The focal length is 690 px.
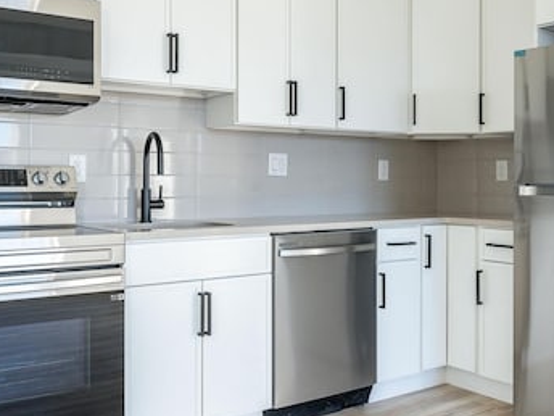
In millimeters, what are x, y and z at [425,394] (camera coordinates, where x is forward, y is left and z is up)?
(3635, -777, -967)

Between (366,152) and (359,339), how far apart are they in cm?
124

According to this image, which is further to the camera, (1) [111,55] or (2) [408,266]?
(2) [408,266]

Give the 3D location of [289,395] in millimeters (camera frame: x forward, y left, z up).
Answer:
(3070, -54, -820)

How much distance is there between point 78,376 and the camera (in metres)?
2.42

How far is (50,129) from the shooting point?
2.95 m

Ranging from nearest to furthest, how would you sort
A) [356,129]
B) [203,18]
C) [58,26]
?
[58,26], [203,18], [356,129]

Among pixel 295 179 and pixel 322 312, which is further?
pixel 295 179

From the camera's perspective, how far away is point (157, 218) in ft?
10.7

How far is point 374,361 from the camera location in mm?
3360

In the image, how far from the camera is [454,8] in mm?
3704

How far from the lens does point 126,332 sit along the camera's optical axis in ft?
8.54

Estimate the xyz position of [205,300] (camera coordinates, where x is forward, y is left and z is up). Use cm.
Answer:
(279, 29, -37)

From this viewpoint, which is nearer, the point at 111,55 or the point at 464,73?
the point at 111,55

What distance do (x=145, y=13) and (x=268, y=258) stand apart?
115cm

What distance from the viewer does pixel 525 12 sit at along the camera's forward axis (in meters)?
3.44

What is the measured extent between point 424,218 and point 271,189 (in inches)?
32.2

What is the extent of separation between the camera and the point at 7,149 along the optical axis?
2.85 m

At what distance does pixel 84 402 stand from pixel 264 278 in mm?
900

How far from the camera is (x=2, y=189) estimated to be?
9.09 ft

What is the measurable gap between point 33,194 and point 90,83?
563 mm

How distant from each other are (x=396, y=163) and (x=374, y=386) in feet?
4.53

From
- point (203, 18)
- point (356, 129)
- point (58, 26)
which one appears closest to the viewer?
point (58, 26)
